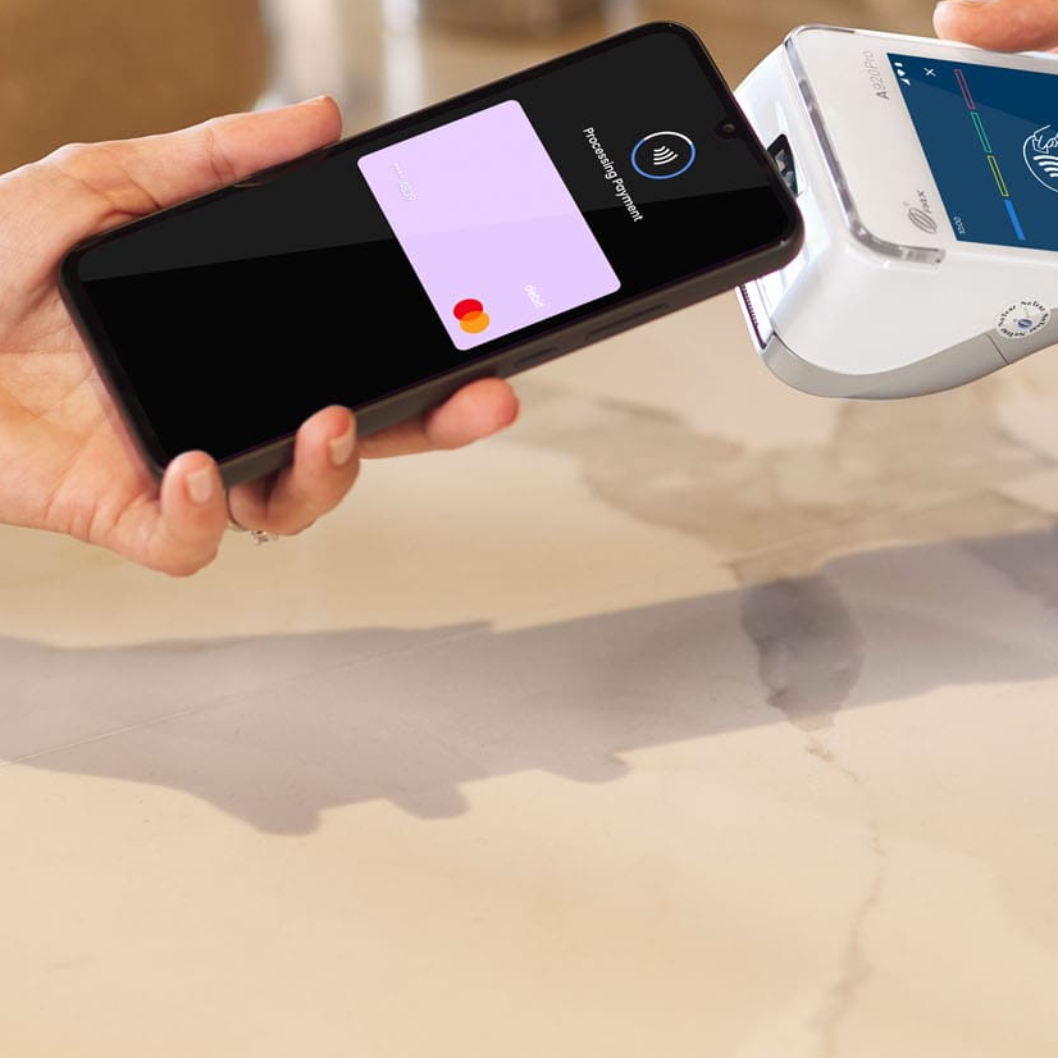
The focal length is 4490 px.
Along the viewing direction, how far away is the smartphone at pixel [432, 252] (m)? 0.998
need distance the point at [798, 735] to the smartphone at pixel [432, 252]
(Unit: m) 0.136
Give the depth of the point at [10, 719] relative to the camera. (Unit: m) 1.025
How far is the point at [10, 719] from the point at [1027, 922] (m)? 0.244
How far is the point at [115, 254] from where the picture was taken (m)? 0.996
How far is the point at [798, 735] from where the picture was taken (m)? 1.004
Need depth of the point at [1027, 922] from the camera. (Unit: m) 0.936
